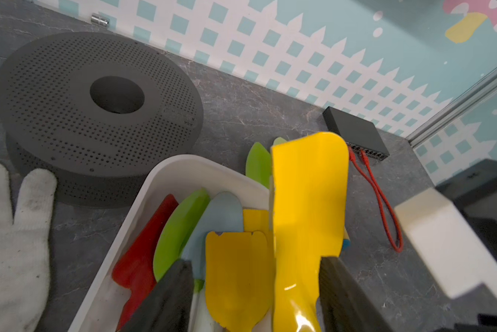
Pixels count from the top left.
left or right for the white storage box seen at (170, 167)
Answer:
Going by the photo, left.
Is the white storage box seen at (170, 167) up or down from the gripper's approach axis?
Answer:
Move the gripper down.
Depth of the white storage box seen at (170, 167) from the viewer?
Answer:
10.1 inches or so.
